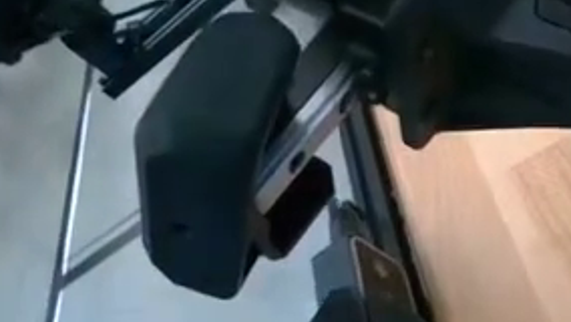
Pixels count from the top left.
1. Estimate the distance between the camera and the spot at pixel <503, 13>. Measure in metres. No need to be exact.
about 0.15 metres
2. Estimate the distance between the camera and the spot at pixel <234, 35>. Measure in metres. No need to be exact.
about 0.14 metres
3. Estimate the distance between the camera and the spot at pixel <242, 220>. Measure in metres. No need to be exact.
about 0.14 metres
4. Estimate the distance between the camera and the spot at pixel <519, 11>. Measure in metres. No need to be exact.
about 0.15 metres
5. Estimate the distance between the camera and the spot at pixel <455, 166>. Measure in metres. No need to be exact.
about 0.37 metres
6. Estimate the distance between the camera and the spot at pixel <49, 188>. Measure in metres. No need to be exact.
about 2.91 metres
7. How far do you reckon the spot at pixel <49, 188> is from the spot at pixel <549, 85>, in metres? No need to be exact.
about 2.98 metres
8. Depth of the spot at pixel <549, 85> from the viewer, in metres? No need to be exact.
about 0.15 metres
